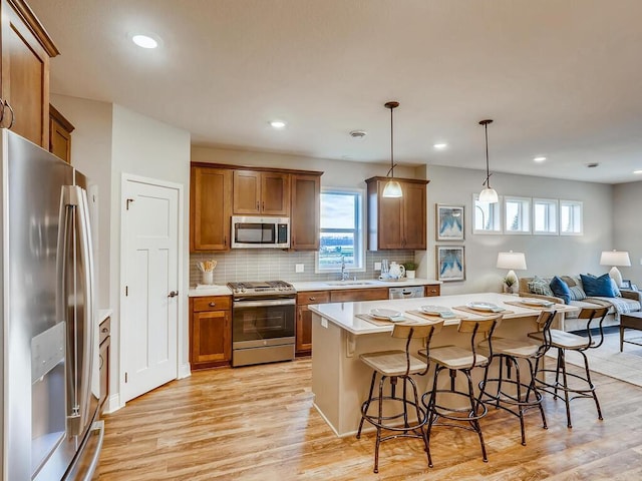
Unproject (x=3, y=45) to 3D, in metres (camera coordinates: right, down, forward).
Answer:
(-1.04, -0.64, 1.16)

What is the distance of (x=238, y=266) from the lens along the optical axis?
478cm

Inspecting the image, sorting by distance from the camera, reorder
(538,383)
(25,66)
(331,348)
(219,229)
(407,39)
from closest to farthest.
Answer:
(25,66), (407,39), (331,348), (538,383), (219,229)

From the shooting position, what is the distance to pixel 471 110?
132 inches

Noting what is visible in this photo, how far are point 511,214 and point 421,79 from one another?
4621 mm

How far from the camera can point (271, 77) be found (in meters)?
2.68

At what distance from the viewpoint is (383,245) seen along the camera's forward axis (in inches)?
205

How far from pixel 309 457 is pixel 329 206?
141 inches

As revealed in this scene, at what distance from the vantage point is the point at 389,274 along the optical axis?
5.32 metres

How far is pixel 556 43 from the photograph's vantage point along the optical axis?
7.22 feet

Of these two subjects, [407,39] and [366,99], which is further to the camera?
[366,99]

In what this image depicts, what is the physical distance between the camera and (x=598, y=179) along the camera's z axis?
691 centimetres

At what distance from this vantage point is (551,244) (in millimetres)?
6758

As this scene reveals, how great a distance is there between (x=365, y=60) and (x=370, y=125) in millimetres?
1376

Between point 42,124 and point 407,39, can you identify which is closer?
point 42,124

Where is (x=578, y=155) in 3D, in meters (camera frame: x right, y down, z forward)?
(3.66, -1.21, 5.05)

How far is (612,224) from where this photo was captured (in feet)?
24.1

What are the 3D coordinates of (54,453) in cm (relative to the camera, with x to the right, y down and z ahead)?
(-87, 70, 117)

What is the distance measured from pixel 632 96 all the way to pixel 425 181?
273cm

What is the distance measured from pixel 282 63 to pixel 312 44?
327mm

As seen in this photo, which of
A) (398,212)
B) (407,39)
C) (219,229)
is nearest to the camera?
(407,39)

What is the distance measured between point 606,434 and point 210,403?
10.5ft

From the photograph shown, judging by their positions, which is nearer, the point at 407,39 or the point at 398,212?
the point at 407,39
